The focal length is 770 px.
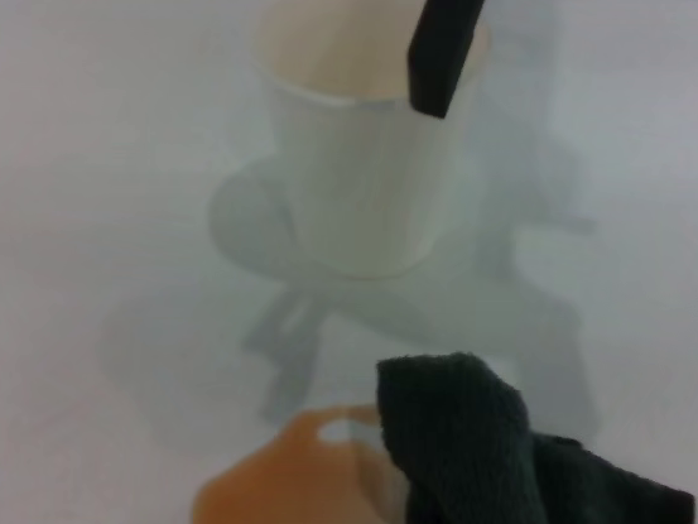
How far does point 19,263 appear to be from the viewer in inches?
10.75

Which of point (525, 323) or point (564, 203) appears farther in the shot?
point (564, 203)

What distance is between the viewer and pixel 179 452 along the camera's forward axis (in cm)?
22.4

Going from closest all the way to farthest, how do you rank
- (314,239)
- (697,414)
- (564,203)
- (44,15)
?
(697,414)
(314,239)
(564,203)
(44,15)

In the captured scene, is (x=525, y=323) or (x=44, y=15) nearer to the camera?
(x=525, y=323)

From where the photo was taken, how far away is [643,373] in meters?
0.246

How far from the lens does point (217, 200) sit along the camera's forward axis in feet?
0.975

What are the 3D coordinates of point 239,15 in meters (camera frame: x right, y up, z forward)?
(-0.055, 0.123, 0.389)

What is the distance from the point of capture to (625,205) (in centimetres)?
29.9

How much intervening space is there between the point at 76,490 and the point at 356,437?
8.0 cm

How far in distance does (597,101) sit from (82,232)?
22.5 centimetres

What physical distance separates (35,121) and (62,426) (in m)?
0.154

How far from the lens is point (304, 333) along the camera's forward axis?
0.833ft

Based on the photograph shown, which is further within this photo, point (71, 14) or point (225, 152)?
point (71, 14)

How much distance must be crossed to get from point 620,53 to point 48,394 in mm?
294

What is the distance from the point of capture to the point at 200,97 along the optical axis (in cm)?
34.2

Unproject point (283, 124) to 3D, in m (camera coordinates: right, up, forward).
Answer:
(-0.019, 0.041, 0.229)

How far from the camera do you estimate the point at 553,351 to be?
25.1 centimetres

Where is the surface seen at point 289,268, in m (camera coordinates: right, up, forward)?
(-0.021, -0.002, 0.274)

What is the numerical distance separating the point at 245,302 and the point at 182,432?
0.052 meters

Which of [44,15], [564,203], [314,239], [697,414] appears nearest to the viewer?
[697,414]

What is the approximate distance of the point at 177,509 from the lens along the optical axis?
0.212m

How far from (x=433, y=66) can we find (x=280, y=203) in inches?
5.17
